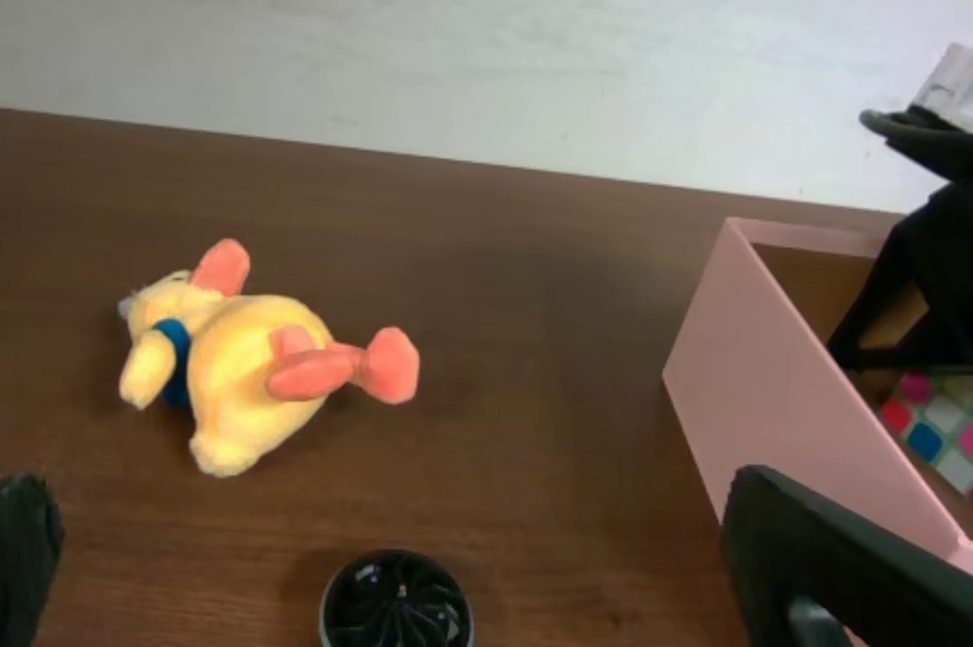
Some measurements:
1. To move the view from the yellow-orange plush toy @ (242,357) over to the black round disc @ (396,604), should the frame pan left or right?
Right
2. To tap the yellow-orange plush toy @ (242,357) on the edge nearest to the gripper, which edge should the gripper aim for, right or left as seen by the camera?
Right
